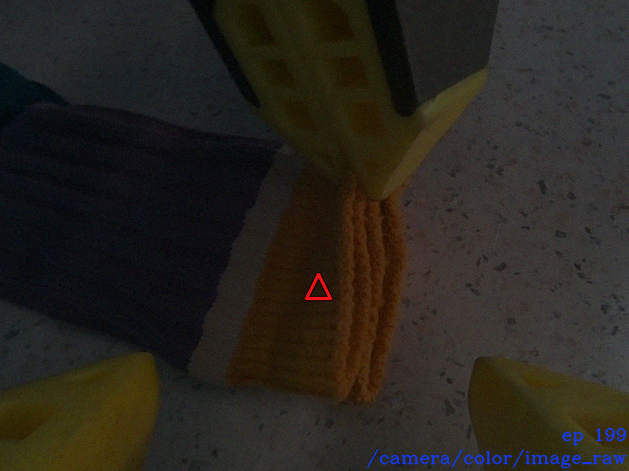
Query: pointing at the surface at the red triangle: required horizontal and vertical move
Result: Right: 0.001 metres, up: 0.003 metres
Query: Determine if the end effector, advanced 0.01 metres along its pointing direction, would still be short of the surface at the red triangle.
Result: Yes
